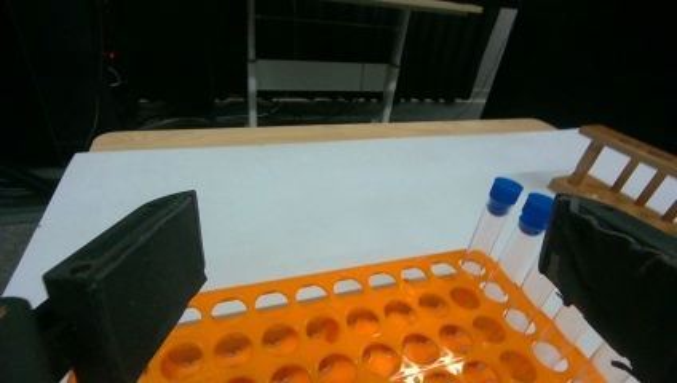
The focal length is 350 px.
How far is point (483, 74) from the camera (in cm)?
262.9
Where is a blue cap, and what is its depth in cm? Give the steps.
Location: (506, 189)
Endpoints: (492, 213), (511, 180)
Span in pixels = √((511 − 492)² + (213 − 180)²) = 38 px
True span ≈ 2.2 cm
Depth = focal length × true span / span in pixels = 350 × 2.2 / 38 = 20.3 cm
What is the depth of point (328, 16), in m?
1.888
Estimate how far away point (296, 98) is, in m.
2.264
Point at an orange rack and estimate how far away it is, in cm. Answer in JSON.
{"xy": [396, 321], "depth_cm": 19.5}
